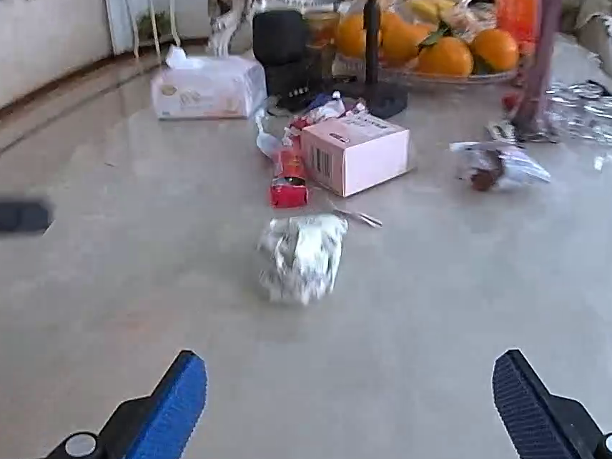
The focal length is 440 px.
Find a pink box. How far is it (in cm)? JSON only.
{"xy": [356, 151], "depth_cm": 35.4}
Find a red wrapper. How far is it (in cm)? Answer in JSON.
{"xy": [289, 180], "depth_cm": 36.3}
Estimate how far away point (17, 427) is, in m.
0.180
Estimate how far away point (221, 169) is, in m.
0.423
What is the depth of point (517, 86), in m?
0.654
